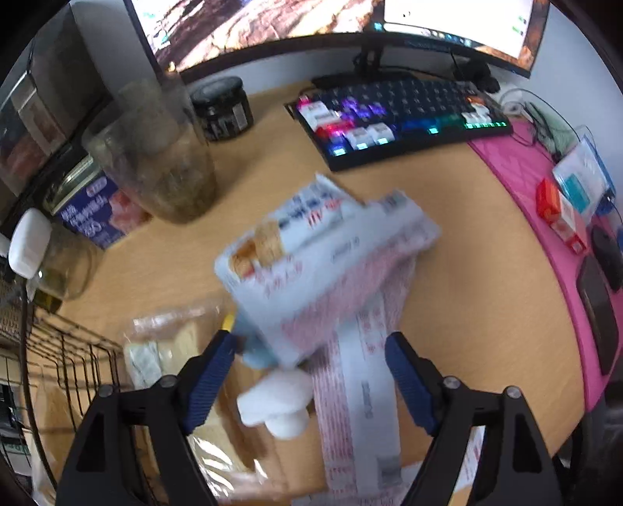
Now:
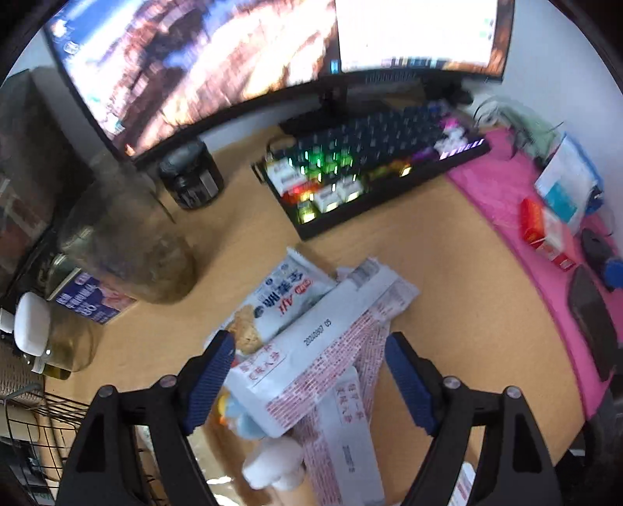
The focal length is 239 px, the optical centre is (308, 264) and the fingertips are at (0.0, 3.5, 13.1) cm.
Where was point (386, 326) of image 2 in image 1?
[411, 259]
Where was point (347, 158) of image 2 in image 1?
[380, 109]
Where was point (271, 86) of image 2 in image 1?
[319, 30]
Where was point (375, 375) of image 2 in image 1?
[400, 310]
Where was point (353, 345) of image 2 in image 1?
[382, 268]
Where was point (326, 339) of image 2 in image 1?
[353, 258]
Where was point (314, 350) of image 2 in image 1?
[339, 267]
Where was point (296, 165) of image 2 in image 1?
[330, 108]
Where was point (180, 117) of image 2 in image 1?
[228, 42]
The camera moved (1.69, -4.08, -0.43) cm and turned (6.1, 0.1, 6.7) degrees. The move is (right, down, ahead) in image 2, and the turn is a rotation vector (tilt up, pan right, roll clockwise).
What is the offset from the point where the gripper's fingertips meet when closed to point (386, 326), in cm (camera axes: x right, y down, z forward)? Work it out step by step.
Match in image 1: (411, 259)
Lens distortion: too large to triangulate
Estimated depth ≈ 16.8 cm
Right of the camera ≈ 5.8 cm
Down from the camera ≈ 4.6 cm
Offset = (right, down, depth) - fingertips = (5.8, 4.6, 16.8) - (0.0, 3.5, 13.1) = (5.8, 1.1, 3.7) cm
Would closing now pinch that exact spot? no
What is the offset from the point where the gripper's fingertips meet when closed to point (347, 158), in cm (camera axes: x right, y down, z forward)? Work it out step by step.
Match in image 1: (380, 109)
Lens distortion: too large to triangulate
Estimated depth ≈ 22.9 cm
Right of the camera ≈ 4.0 cm
Down from the camera ≈ -11.1 cm
Offset = (right, down, depth) - fingertips = (4.0, -11.1, 22.9) - (0.0, 3.5, 13.1) = (4.0, -14.6, 9.8) cm
Would closing now pinch that exact spot? no
